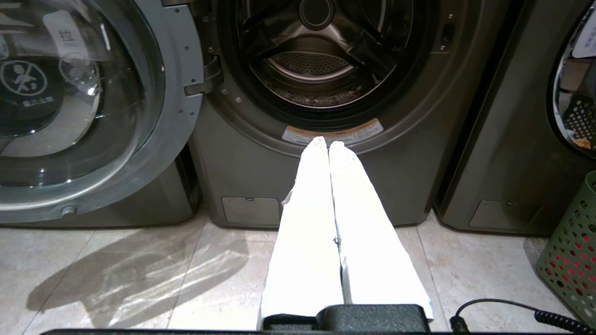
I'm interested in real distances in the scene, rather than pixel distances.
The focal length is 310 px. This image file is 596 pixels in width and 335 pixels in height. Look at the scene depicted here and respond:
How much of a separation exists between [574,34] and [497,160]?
297 mm

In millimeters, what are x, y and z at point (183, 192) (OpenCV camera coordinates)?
(-334, 72, 891)

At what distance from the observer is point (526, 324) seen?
2.335 feet

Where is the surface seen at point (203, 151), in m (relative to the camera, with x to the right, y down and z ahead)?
(-0.232, -0.039, 0.753)

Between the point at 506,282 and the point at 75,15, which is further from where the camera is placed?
the point at 506,282

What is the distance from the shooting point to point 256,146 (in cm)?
73.6

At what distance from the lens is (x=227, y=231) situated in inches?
37.04

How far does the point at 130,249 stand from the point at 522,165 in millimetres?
1079

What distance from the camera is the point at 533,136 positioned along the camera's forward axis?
2.265ft

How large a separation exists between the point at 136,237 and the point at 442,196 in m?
0.938

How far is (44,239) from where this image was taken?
92.8cm

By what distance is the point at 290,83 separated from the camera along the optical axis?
3.755ft

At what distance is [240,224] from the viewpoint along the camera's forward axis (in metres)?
0.921

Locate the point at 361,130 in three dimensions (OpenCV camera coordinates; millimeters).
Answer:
(151, -89, 745)

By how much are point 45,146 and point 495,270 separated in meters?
1.198

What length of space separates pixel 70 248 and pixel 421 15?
110.9 cm

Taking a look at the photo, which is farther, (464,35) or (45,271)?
(45,271)

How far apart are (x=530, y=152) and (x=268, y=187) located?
0.643m

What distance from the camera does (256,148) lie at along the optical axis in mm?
741

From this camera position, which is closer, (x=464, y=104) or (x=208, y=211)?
(x=464, y=104)

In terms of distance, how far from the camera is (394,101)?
70.4cm
